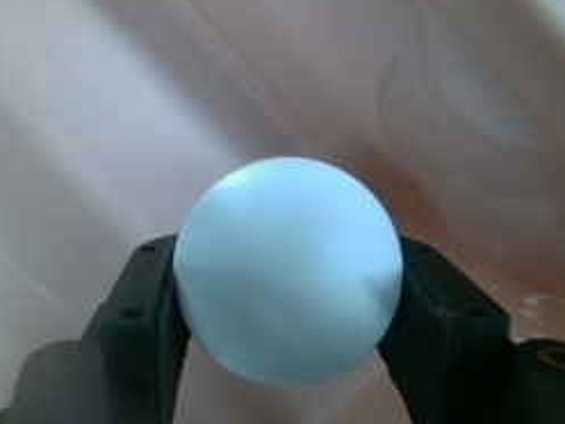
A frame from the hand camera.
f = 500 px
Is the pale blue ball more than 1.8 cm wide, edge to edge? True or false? True
